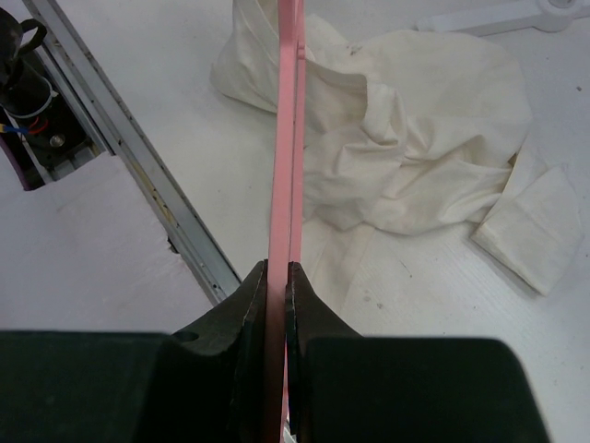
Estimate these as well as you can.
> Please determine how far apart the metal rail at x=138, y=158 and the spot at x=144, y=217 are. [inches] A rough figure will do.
3 inches
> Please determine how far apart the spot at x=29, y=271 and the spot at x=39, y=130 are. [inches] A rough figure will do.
7 inches
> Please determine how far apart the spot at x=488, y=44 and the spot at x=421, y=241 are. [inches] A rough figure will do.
9 inches
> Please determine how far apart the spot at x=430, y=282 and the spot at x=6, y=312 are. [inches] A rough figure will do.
19 inches
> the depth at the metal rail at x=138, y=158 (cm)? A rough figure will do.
47 centimeters
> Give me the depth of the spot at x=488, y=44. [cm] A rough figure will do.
39 centimeters
